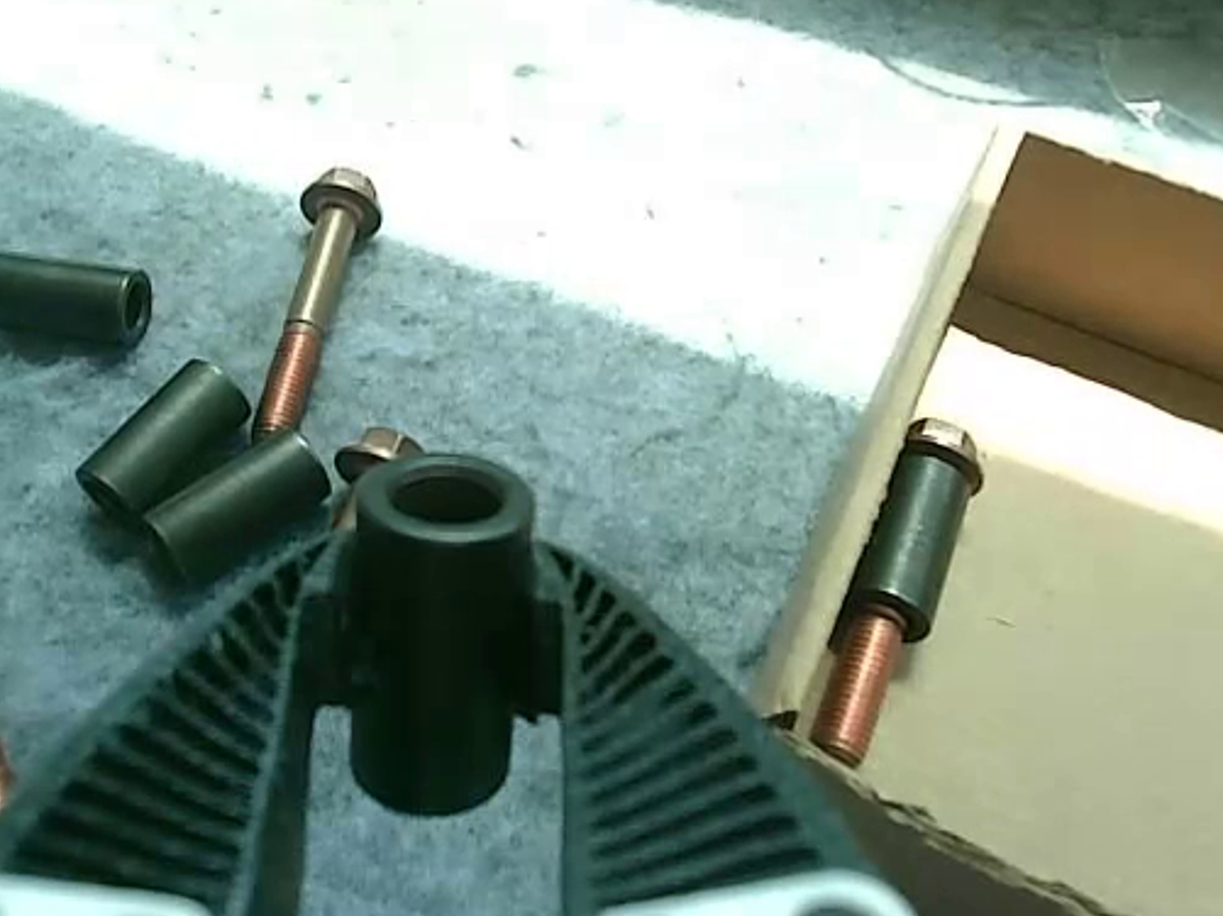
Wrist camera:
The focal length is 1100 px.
Question: Hey, how wide's the upright sleeve? Answer in a sentence.
Answer: It measures about 21 mm.

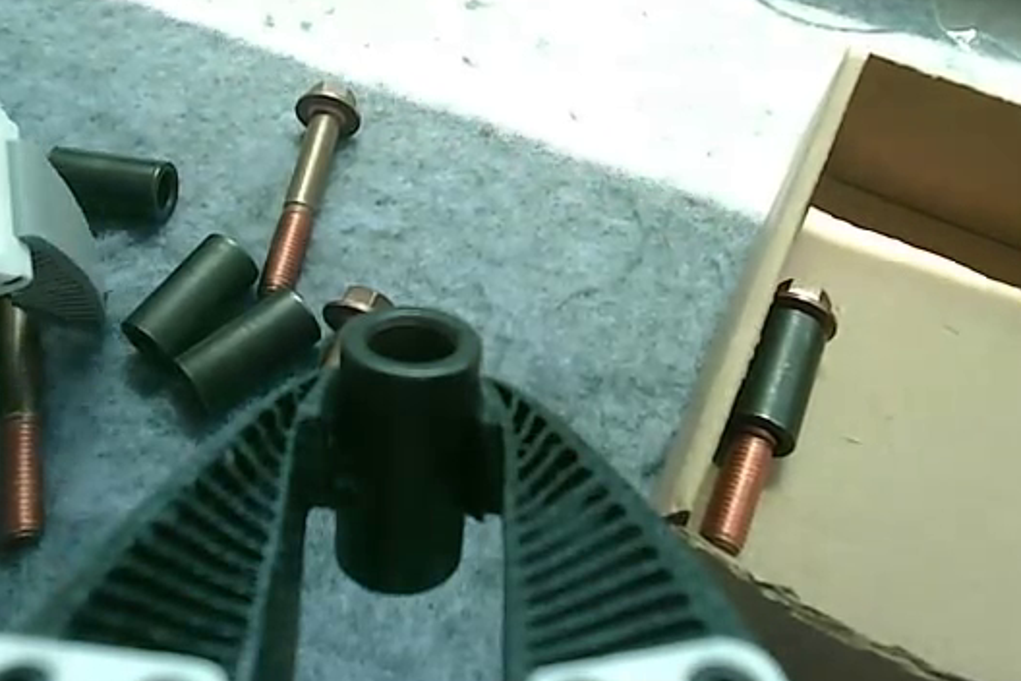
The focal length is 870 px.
Question: Hey, how wide's the black sleeve? Answer in a sentence.
Answer: It measures about 20 mm.

